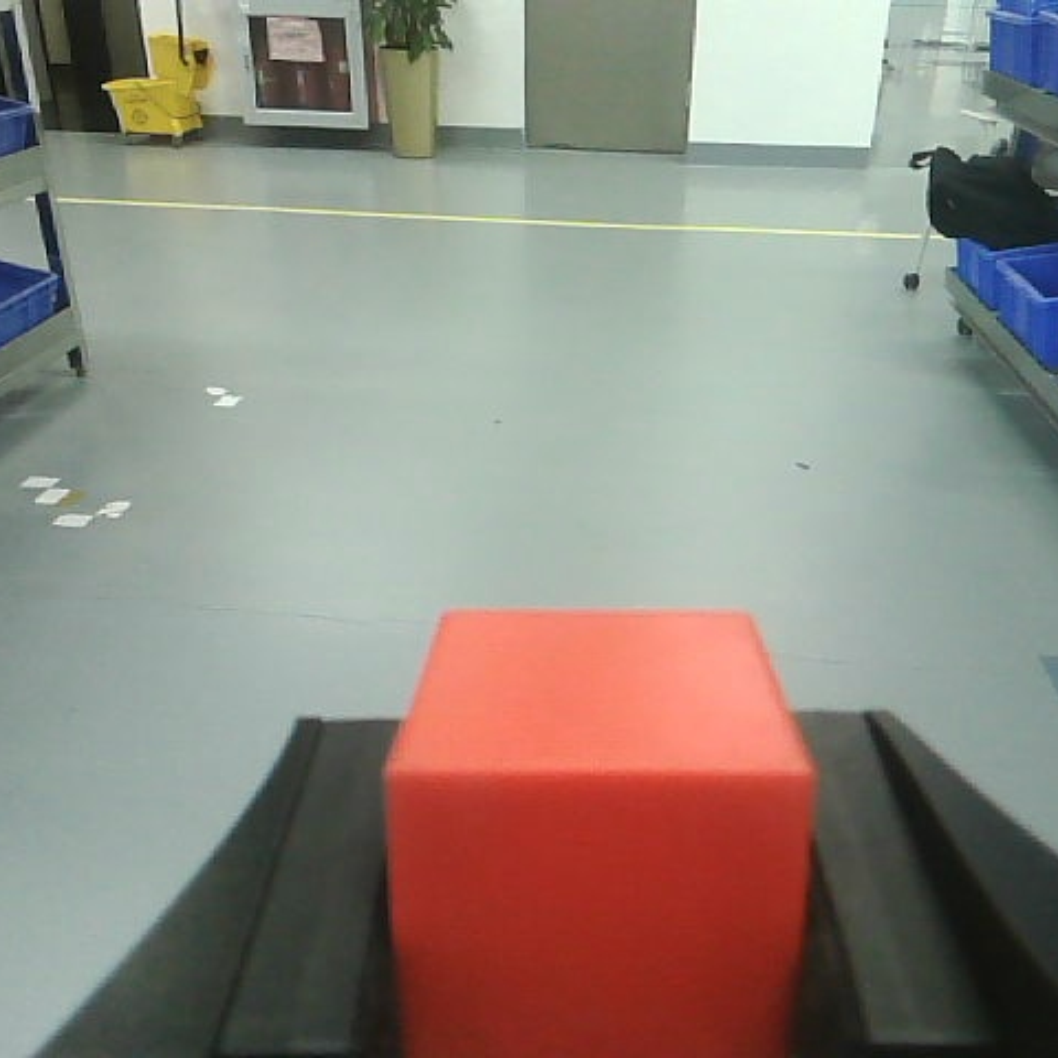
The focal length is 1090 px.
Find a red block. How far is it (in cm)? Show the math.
Pixel: (602, 776)
Edges: (389, 835), (810, 835)
Apparent size = 810 - 389 = 421 px
True size ≈ 3.3 cm
Distance from the camera = focal length × true size / apparent size = 1090 × 3.3 / 421 = 8.5 cm
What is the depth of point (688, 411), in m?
2.636
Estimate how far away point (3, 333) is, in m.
2.457
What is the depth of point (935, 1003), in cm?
7.3
